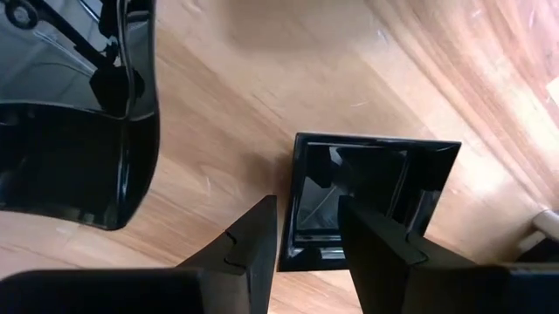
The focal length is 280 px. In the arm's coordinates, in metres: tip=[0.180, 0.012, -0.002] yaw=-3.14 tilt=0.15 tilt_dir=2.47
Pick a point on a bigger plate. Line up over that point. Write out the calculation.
Bigger plate: pixel (79, 114)
Spot straight below the gripper: (303, 190)
Offset right in the picture ~ -0.078 m
Offset up in the picture ~ 0.036 m
Picture right, in the arm's axes = (cos(yaw), sin(yaw)) = (cos(-3.14), sin(-3.14)) = (-1.000, -0.002)
Picture up, in the arm's axes = (-sin(yaw), cos(yaw)) = (0.002, -1.000)
Move = offset right * picture right + offset up * picture up = -0.078 * (-1.000, -0.002) + 0.036 * (0.002, -1.000) = (0.078, -0.036) m
New position = tip + move = (0.180, 0.012) + (0.078, -0.036) = (0.258, -0.024) m
Distance to move = sqrt(0.078**2 + (-0.036)**2) = 0.086 m
Lined up to begin with (within 0.02 m)? 0.086 >= 0.02, so no
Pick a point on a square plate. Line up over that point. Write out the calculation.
Square plate: pixel (384, 187)
Spot straight below the gripper: (303, 190)
Offset right in the picture ~ 0.037 m
Offset up in the picture ~ -0.003 m
Picture right, in the arm's axes = (cos(yaw), sin(yaw)) = (cos(-3.14), sin(-3.14)) = (-1.000, -0.002)
Picture up, in the arm's axes = (-sin(yaw), cos(yaw)) = (0.002, -1.000)
Move = offset right * picture right + offset up * picture up = 0.037 * (-1.000, -0.002) + (-0.003) * (0.002, -1.000) = (-0.037, 0.003) m
New position = tip + move = (0.180, 0.012) + (-0.037, 0.003) = (0.143, 0.015) m
Distance to move = sqrt((-0.037)**2 + 0.003**2) = 0.037 m
Lined up to begin with (within 0.02 m)? 0.037 >= 0.02, so no
